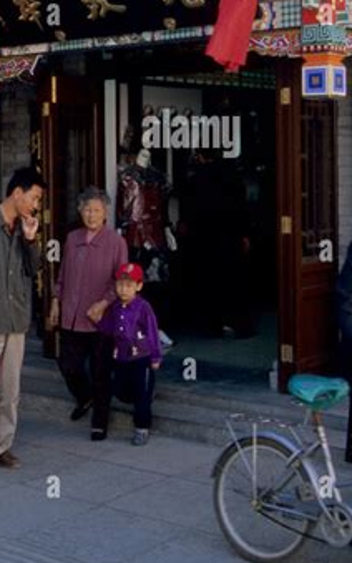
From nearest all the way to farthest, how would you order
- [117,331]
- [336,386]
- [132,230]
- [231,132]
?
[336,386] → [117,331] → [132,230] → [231,132]

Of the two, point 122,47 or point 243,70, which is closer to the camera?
point 122,47

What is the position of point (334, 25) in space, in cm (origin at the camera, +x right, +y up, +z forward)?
(102, 164, 685)

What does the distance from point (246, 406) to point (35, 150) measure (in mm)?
3126

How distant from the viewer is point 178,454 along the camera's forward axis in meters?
7.28

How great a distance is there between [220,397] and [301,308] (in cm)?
86

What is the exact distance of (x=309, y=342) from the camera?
7.73 meters

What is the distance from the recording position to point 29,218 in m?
6.82

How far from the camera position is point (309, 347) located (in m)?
7.73

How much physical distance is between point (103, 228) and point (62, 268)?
45 cm

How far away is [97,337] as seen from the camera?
7514 mm

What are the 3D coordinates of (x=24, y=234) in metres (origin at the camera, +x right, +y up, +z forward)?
(-0.96, 0.29, 6.86)

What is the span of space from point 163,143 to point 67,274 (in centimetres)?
305

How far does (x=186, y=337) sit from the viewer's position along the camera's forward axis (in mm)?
10302

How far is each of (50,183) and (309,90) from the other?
9.34ft

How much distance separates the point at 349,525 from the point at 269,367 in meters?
3.81

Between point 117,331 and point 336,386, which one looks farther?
point 117,331

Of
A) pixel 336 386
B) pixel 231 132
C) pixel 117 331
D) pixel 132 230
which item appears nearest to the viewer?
pixel 336 386

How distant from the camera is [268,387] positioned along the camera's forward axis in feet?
26.4

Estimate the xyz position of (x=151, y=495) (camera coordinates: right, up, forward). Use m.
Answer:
(-0.14, -1.24, 6.46)

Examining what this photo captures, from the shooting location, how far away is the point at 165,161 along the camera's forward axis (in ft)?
36.4

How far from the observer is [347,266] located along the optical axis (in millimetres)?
4971
